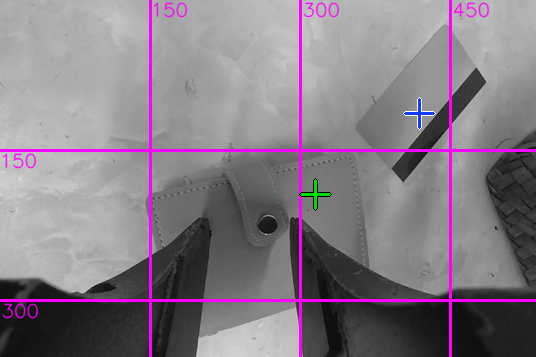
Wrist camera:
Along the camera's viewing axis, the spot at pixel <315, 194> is 16.3cm out.
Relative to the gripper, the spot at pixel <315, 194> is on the right.
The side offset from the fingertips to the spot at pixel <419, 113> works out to 10.5cm right.
